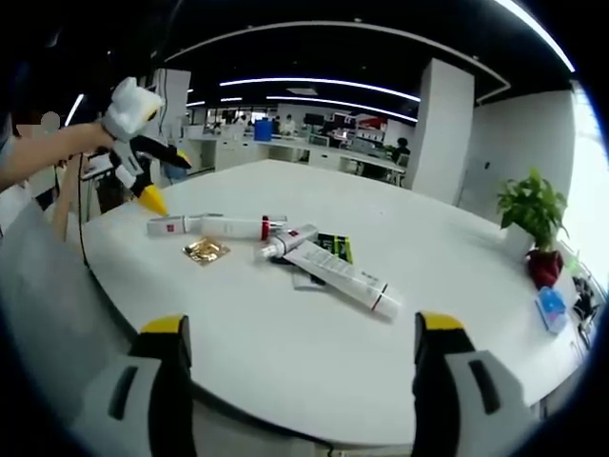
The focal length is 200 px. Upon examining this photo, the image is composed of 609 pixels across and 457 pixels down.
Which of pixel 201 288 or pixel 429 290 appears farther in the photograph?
pixel 429 290

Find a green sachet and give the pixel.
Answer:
(333, 248)

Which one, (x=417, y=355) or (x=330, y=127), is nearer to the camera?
(x=417, y=355)

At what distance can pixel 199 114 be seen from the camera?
4.58 metres

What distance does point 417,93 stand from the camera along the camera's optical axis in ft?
10.23

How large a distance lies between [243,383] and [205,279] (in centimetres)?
16.0

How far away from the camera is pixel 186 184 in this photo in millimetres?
628

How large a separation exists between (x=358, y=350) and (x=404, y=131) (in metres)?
5.90

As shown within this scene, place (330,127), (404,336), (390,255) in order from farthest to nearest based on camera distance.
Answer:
(330,127), (390,255), (404,336)

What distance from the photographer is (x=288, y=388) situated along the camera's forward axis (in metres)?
0.14

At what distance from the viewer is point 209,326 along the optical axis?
0.19 m

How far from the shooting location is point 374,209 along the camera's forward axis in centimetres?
61.5

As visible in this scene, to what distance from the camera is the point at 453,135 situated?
180.6 centimetres

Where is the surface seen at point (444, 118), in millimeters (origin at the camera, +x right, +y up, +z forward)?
(1787, 1372, 1757)

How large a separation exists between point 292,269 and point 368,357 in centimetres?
17.3

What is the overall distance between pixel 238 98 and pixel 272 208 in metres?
5.92

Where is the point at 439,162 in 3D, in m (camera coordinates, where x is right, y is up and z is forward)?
(1.765, 0.846, 2.048)

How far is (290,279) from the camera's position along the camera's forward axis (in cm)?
28.7
